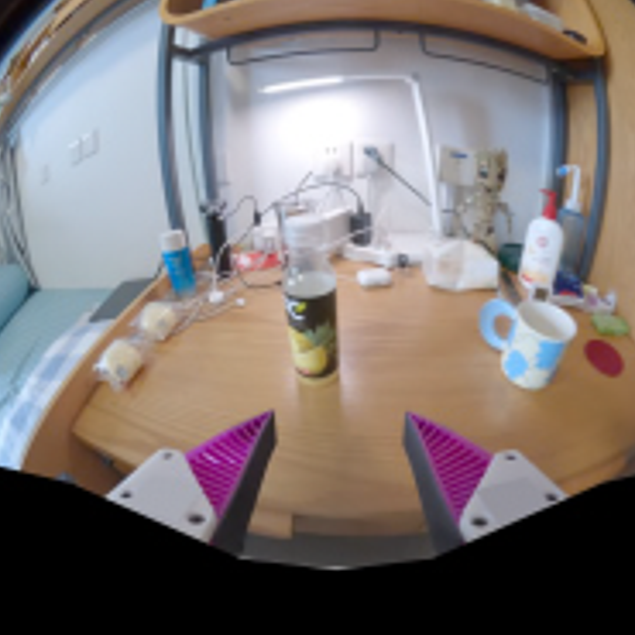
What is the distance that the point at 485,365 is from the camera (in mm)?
338

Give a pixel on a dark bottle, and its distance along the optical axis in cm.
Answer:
(310, 317), 28.6 cm

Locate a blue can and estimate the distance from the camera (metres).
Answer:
(180, 262), 0.490 metres

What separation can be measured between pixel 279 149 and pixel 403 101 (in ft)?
1.000

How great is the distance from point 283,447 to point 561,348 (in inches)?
12.26

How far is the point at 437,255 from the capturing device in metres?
0.477

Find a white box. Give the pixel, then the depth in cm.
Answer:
[465, 262], 47.8 cm

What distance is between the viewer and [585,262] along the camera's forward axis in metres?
0.433

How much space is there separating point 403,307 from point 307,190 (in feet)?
1.247

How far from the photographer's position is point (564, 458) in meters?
0.200

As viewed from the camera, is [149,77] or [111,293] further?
[111,293]

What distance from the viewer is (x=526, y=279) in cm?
46.9

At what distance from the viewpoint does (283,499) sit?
0.229m

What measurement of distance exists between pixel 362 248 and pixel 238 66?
1.772ft

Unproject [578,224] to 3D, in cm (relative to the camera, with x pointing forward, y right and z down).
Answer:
(42.1, 54.5, -18.5)

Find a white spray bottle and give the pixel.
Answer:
[544,248]

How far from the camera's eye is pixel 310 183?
2.139 feet

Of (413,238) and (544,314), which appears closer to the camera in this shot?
(544,314)

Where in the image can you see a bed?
[1,327]

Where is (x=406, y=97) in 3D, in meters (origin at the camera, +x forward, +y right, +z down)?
(0.501, 0.187, -0.477)

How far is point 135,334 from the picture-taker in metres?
0.395

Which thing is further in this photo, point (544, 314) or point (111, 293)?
point (111, 293)

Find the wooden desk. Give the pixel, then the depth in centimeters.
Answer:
[365, 430], 28.6 centimeters
